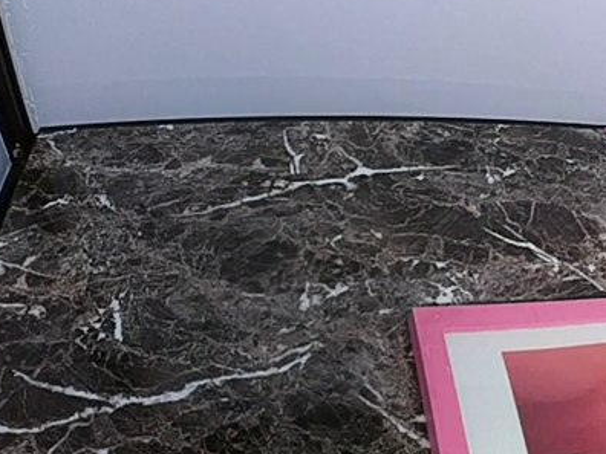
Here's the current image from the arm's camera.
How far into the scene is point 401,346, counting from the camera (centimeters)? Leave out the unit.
38.7
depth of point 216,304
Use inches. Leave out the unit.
15.9
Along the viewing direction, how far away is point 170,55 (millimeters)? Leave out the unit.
531
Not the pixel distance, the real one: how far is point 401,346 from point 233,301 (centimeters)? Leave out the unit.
13.5
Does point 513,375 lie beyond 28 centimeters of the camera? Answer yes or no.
yes
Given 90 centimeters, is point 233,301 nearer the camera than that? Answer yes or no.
yes
